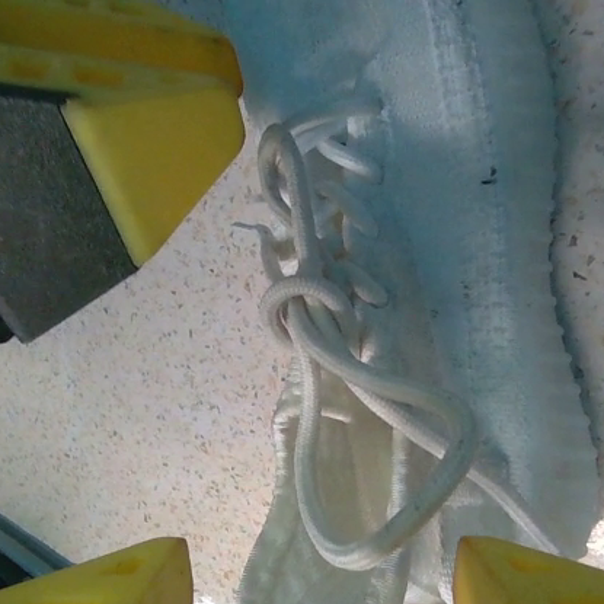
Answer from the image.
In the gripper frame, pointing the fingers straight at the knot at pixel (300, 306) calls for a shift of 0.5 centimetres to the left and 2.2 centimetres up.
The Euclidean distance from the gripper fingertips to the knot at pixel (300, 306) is 6.4 centimetres.
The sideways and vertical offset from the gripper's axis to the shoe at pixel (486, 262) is 4.4 centimetres to the right and 2.7 centimetres up.
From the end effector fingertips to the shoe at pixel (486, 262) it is 9.4 centimetres.
